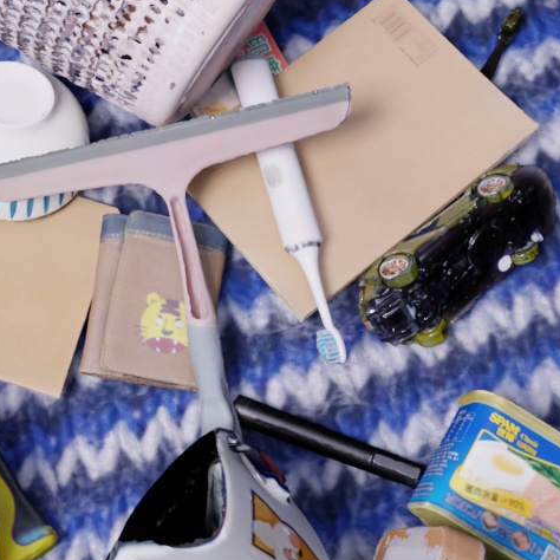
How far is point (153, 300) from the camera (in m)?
0.725
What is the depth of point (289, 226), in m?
0.704
